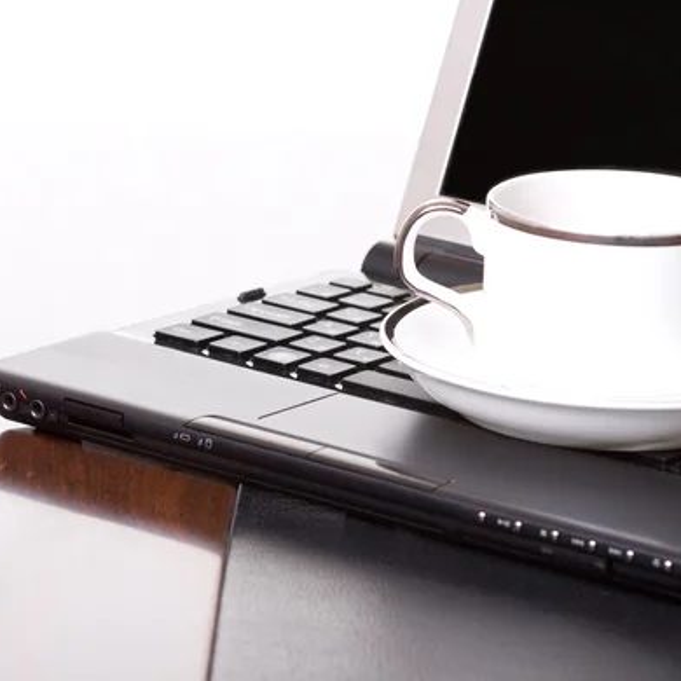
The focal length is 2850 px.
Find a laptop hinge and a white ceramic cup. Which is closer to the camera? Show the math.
Laptop hinge: at (426, 261), depth ≈ 107.5 cm
White ceramic cup: at (601, 282), depth ≈ 85.2 cm
Compare the depths: 85.2 < 107.5
Answer: white ceramic cup
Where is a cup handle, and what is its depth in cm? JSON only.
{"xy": [409, 254], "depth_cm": 90.7}
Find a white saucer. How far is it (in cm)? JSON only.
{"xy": [619, 423], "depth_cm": 84.5}
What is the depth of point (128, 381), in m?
0.917
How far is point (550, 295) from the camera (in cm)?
85.9
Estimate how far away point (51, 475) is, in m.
0.890
